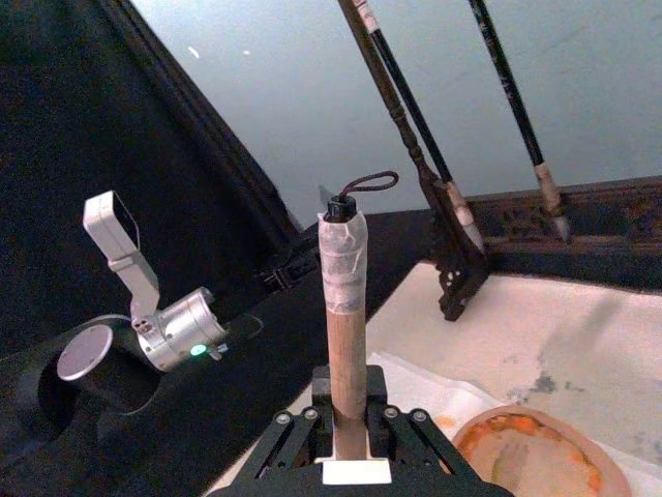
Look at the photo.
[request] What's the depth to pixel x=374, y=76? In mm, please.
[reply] 343 millimetres.
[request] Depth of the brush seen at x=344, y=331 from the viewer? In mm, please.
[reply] 126 millimetres.
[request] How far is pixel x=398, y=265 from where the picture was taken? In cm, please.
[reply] 56.5 centimetres.
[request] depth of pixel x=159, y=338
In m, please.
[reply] 0.385 metres.
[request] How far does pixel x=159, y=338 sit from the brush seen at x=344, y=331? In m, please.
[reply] 0.312 metres.
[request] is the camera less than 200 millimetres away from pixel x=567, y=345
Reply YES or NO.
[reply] NO.
